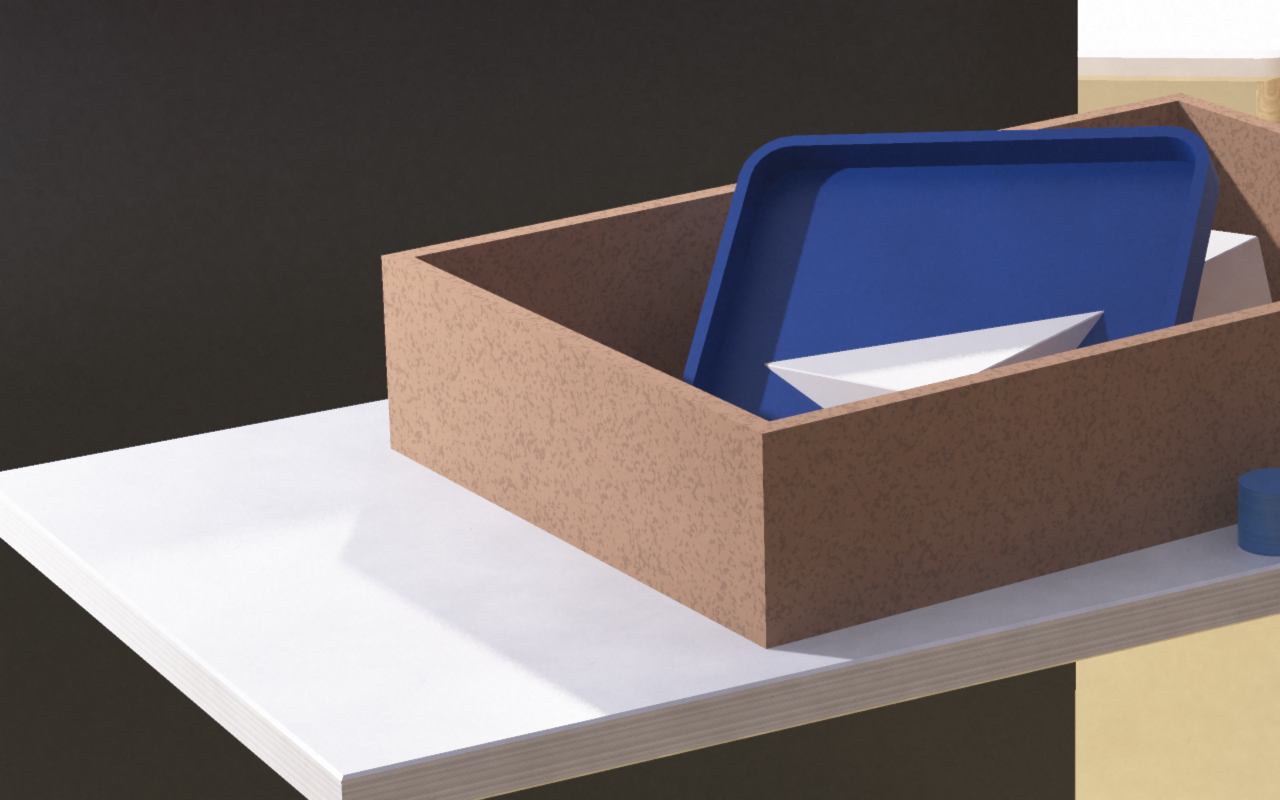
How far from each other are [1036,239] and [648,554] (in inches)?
13.59

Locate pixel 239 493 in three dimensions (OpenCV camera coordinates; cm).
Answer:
(-23.3, 5.4, 267.7)

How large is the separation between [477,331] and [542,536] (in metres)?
0.126

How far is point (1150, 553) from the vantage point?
254.4 centimetres

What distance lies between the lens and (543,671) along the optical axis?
2.403m

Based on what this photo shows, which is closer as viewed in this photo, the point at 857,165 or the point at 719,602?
the point at 719,602

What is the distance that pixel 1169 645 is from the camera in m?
4.139

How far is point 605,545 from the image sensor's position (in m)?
2.548

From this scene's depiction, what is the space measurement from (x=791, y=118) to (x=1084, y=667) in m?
1.020

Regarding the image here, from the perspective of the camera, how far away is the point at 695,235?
9.216ft

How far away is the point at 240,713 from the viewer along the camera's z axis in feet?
7.840

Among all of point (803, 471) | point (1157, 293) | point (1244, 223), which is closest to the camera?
point (803, 471)

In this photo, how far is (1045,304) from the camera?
8.751ft

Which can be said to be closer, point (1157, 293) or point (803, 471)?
point (803, 471)

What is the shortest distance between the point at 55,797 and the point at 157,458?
43.6 cm

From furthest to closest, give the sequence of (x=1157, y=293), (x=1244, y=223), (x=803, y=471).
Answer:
(x=1244, y=223)
(x=1157, y=293)
(x=803, y=471)

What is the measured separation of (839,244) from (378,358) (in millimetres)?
477

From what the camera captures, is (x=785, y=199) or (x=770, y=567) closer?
(x=770, y=567)

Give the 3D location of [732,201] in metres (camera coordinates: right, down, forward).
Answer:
(0.056, -0.119, 2.765)

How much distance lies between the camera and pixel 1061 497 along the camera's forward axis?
2.508 metres

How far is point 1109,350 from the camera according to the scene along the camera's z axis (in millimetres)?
2501

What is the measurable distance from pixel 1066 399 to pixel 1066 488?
51 mm

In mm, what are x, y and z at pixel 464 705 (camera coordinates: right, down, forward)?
(-90, 157, 2361)
